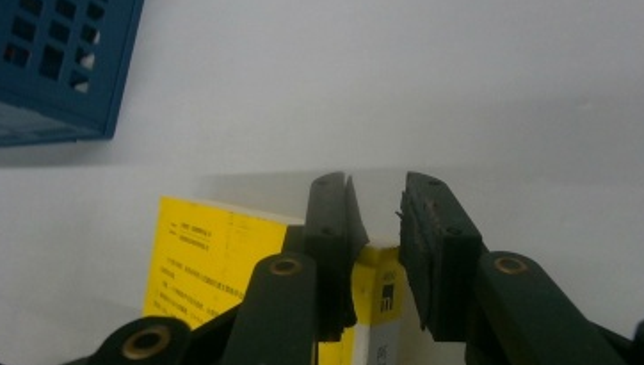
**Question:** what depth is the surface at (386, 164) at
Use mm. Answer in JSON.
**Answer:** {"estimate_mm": 173}

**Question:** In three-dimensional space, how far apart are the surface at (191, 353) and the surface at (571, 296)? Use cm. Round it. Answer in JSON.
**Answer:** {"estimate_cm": 13}

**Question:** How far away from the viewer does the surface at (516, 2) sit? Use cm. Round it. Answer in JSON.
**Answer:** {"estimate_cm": 16}

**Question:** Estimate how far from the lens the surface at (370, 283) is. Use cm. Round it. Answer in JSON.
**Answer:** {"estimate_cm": 9}

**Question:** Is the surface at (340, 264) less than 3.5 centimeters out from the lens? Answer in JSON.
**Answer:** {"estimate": false}

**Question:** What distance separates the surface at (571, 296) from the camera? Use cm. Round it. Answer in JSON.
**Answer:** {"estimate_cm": 13}

